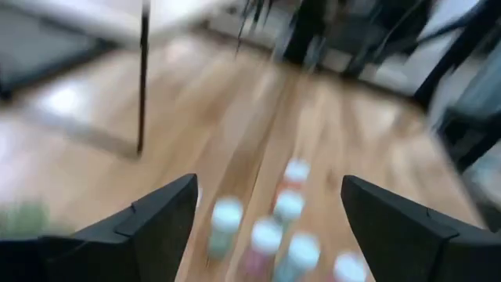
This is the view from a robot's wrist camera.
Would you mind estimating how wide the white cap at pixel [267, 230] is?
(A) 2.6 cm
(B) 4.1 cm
(A)
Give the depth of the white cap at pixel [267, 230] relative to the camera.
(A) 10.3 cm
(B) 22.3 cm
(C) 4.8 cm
(B)
